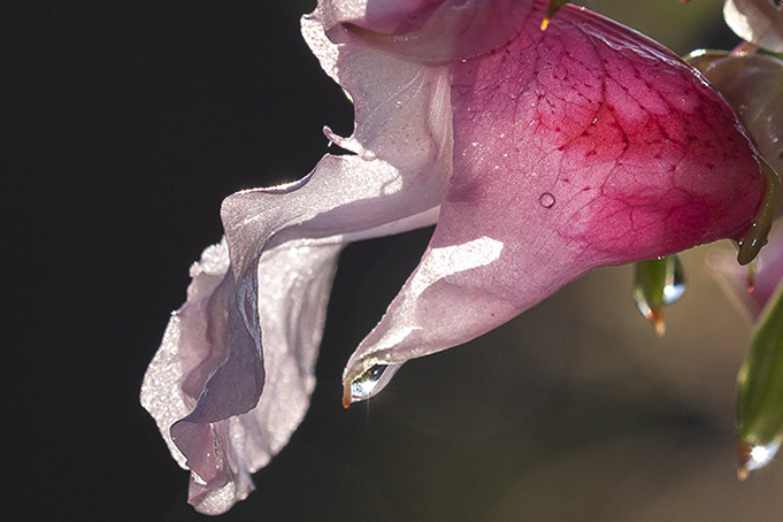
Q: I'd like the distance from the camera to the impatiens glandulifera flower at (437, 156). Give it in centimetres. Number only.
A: 10.8
